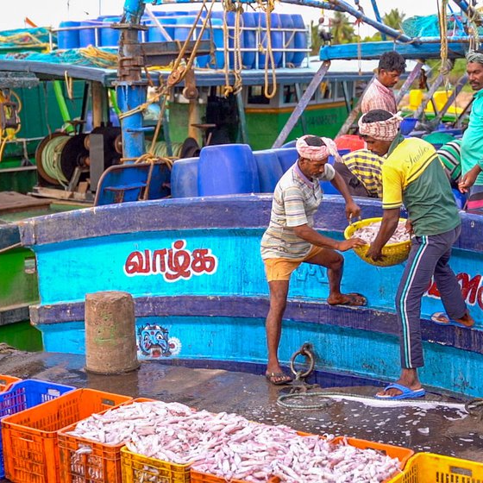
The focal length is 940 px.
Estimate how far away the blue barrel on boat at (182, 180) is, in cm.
837.5
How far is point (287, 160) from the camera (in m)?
8.547
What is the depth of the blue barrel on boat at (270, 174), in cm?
818.8
